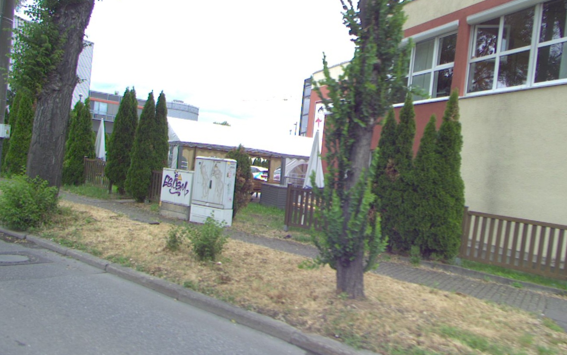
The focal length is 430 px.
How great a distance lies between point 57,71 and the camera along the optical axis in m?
8.74

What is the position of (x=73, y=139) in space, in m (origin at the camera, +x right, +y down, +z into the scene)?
(-7.62, -1.33, 16.32)

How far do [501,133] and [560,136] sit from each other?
4.63 feet

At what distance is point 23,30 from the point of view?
27.8 ft

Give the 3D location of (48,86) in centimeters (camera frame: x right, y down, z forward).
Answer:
(-450, -166, 866)

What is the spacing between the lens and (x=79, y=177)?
16.1 meters

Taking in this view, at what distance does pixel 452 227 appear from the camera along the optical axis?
7827mm

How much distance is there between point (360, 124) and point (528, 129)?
6.52 m

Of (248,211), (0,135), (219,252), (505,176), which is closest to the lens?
(219,252)

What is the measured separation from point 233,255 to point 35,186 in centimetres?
425

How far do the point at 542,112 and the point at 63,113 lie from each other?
9887 millimetres

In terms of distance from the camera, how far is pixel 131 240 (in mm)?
7346

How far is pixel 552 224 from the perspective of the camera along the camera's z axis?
8.48m

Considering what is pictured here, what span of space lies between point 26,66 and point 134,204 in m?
5.67

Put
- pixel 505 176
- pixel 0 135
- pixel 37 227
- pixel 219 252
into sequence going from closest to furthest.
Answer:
pixel 219 252
pixel 37 227
pixel 505 176
pixel 0 135

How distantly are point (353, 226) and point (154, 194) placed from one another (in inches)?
396

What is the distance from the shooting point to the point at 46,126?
8703 millimetres

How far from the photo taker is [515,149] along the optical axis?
30.9 ft

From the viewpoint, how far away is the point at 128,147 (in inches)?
579

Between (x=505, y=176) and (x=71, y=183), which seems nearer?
(x=505, y=176)

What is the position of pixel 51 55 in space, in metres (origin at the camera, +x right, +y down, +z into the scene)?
(-4.34, -2.19, 8.49)

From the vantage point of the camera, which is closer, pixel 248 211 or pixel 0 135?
pixel 0 135

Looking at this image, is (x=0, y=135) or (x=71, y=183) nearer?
(x=0, y=135)
